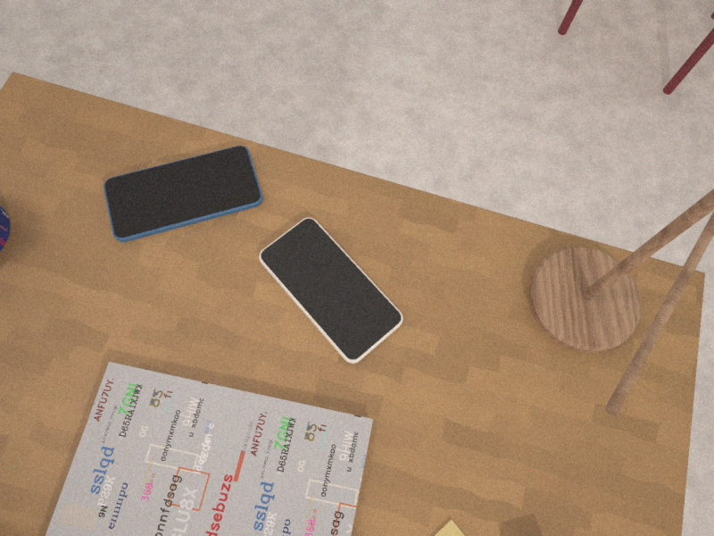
is the phone at (x=331, y=289) further away than 10 inches from cam
yes
Estimate the distance between the camera and pixel (x=305, y=384). A rough figure will do.
Looks like 21 inches.
Is the separation between pixel (x=558, y=224) and the camera under 90 inches?
yes
What's the camera's distance to pixel (x=565, y=220)? A rough figure will do.
65 inches or so.
Tell me the distance from the viewpoint to pixel (x=457, y=190). A rough figure will do.
It's roughly 66 inches from the lens.
